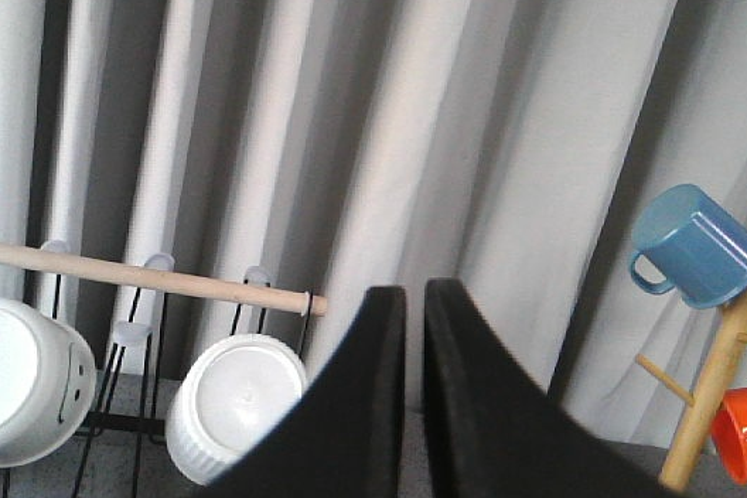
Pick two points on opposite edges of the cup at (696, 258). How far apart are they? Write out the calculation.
Actual span ≈ 10.0 cm
Endpoints: (641, 215), (739, 292)
Apparent span = √((739 - 641)² + (292 - 215)²) = 125 px
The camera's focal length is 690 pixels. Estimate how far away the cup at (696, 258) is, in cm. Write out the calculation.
Distance from the camera = focal length × actual span / apparent span = 690 × 10.0 / 125 = 55.2 cm
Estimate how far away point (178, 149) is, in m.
0.554
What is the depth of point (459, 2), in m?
0.542
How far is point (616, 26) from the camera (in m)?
0.591
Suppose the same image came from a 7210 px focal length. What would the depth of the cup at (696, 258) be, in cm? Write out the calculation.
Distance from the camera = focal length × actual span / apparent span = 7210 × 10.0 / 125 = 576.8 cm
